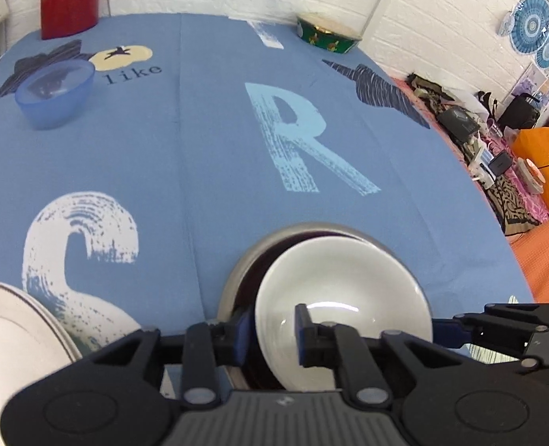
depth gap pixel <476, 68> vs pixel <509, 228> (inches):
10.4
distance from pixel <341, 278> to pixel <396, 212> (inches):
6.3
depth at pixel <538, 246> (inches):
21.7
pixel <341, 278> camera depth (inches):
6.8
